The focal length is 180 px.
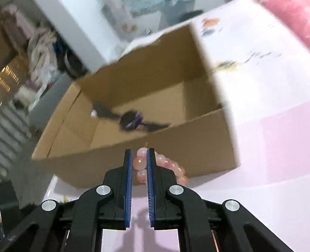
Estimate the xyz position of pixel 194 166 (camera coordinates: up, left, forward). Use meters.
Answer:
(-0.042, -0.042, 0.181)

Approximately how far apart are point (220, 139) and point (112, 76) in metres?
0.238

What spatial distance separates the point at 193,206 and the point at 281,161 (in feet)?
0.478

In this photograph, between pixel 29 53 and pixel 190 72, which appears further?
pixel 29 53

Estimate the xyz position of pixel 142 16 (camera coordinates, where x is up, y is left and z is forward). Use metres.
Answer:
(1.210, 0.124, 1.718)

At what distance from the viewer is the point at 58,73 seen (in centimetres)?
141.3

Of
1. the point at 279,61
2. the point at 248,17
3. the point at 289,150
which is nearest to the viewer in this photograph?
the point at 289,150

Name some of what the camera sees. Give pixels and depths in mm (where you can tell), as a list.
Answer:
- cardboard box (138, 106): 338 mm
- pink bead bracelet (168, 163)

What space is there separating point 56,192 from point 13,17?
2.381 metres

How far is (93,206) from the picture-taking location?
2.62 inches

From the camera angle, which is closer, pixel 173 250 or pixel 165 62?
pixel 173 250

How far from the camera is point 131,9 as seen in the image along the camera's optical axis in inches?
65.39

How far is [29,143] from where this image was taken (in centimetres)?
188.9

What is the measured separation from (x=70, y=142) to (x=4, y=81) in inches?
95.55

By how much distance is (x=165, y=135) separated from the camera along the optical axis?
148 millimetres

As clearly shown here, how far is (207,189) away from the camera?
0.180 meters

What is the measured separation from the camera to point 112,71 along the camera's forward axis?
0.999ft

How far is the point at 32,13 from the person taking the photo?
159.9 centimetres
